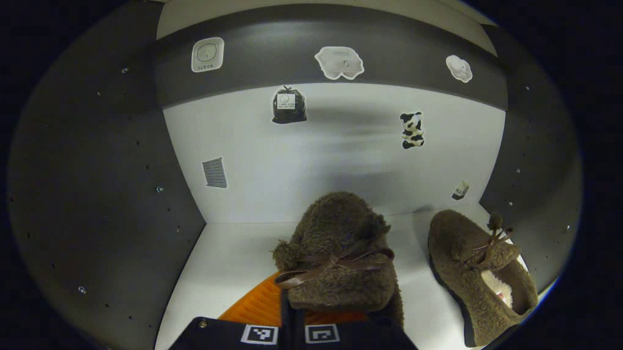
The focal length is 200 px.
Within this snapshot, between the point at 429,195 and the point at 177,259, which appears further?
the point at 429,195

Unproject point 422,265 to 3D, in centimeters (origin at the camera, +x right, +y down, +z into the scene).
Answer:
(13.2, 11.4, 17.5)

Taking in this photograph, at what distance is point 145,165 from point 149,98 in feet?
0.278

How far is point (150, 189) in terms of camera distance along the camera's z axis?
0.150 metres

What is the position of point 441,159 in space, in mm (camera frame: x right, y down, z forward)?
(179, -27, 223)

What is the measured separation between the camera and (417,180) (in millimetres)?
238

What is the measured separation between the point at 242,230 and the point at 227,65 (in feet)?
0.773

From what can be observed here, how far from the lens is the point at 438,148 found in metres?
0.214

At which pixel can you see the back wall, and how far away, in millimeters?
[330, 162], 217 millimeters

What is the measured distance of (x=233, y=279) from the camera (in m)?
0.171

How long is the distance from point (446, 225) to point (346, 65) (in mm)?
217

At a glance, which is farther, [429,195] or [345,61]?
[429,195]

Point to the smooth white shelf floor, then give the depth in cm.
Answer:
[226, 266], 18.8 cm

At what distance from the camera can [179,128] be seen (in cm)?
17.9

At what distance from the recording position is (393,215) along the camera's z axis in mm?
267

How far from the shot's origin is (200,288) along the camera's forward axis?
15.3 cm

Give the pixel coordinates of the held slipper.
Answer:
(339, 254)

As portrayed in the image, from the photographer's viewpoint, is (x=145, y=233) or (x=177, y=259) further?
(x=177, y=259)

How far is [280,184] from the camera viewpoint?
22.9 centimetres

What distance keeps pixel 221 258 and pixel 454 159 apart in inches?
13.75
